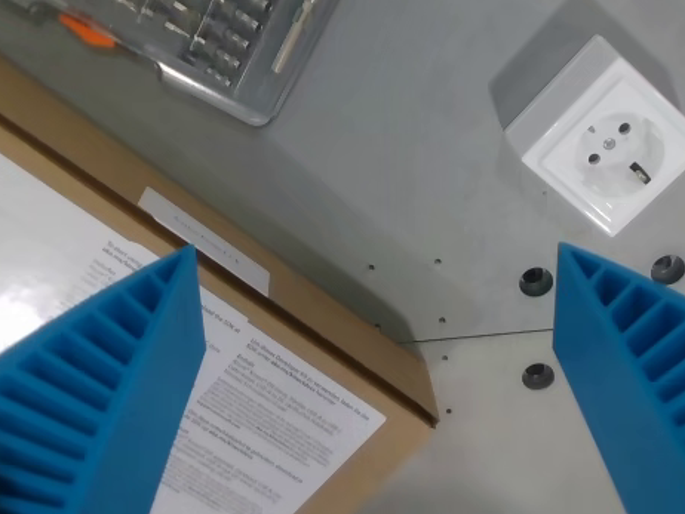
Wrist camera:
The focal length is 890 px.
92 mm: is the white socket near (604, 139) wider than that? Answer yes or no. no
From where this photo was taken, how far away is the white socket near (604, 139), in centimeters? It's 41.5 cm away.
